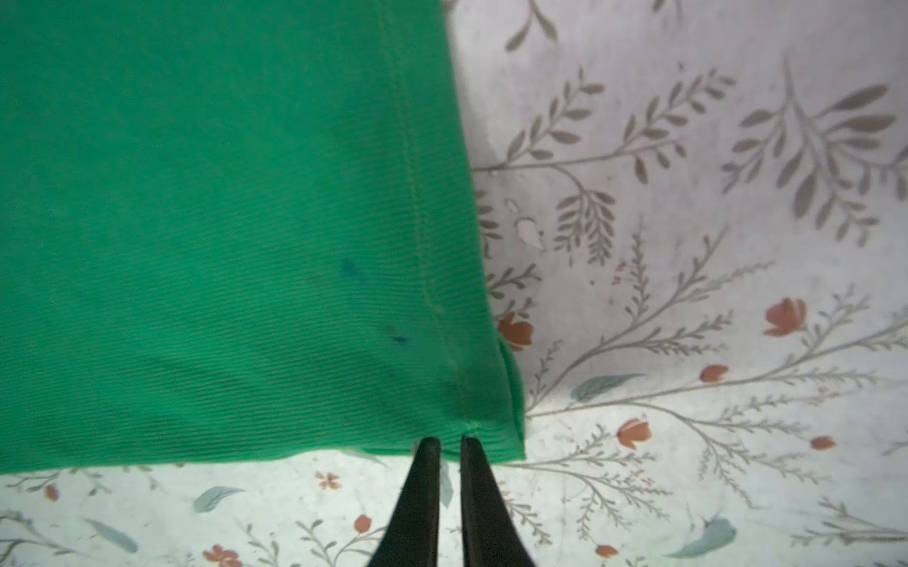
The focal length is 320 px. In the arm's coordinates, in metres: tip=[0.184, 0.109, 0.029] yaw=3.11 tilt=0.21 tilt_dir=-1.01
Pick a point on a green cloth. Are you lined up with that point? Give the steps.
Green cloth: pixel (220, 244)
Where the gripper would land: (453, 414)
Gap right in the picture: about -0.066 m
Gap up in the picture: about 0.057 m
Picture right, in the arm's axes = (cos(yaw), sin(yaw)) = (cos(3.11), sin(3.11)) = (-1.000, 0.032)
Picture up, in the arm's axes = (-sin(yaw), cos(yaw)) = (-0.032, -1.000)
Move = gap right * picture right + gap up * picture up = -0.066 * (-1.000, 0.032) + 0.057 * (-0.032, -1.000) = (0.064, -0.059) m
New position = tip + move = (0.184, 0.109) + (0.064, -0.059) = (0.248, 0.050) m
Length of the move = sqrt(0.064^2 + (-0.059)^2) = 0.087 m
Lined up (within 0.02 m)? 0.087 >= 0.02, so no
